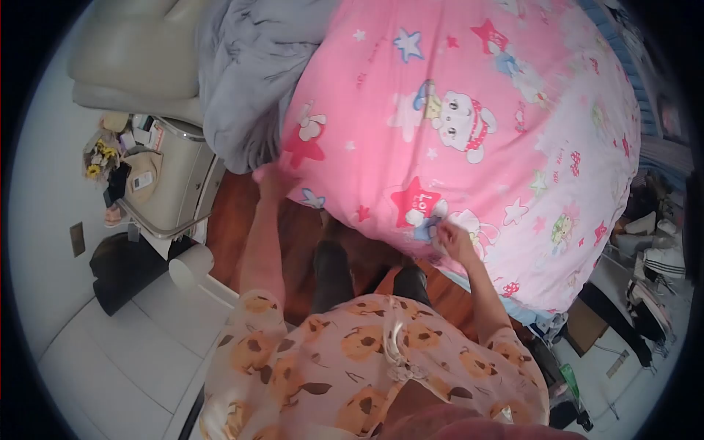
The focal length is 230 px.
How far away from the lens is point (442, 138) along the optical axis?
52.5cm

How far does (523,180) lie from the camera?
558 mm

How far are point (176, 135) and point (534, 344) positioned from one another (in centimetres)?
286.0

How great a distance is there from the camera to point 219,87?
0.432m

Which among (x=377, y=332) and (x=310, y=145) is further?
(x=310, y=145)

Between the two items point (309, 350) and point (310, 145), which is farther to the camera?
point (310, 145)

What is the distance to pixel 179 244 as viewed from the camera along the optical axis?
1.078m

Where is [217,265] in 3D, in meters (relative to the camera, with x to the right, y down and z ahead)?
(-0.873, 0.234, 1.231)

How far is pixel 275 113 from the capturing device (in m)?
0.534

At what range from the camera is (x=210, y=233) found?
3.758 ft

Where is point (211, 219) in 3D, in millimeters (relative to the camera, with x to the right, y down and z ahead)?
(-824, -54, 1102)

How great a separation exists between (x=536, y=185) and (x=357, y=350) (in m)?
0.732

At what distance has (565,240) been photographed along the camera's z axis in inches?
24.65

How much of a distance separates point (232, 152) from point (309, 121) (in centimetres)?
30.2

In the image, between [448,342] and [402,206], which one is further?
[402,206]

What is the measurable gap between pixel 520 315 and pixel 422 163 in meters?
1.089

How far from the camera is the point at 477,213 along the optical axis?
591 millimetres

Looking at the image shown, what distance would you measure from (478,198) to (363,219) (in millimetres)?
343

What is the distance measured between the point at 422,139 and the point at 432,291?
0.975 meters

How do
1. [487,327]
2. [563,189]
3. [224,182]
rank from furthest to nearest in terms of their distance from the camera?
[224,182] > [563,189] > [487,327]

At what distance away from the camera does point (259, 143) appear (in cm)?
58.7

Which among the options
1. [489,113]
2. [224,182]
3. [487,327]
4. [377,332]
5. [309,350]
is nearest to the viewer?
[309,350]

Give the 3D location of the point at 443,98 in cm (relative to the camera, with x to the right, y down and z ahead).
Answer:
(22.6, -33.3, 47.8)
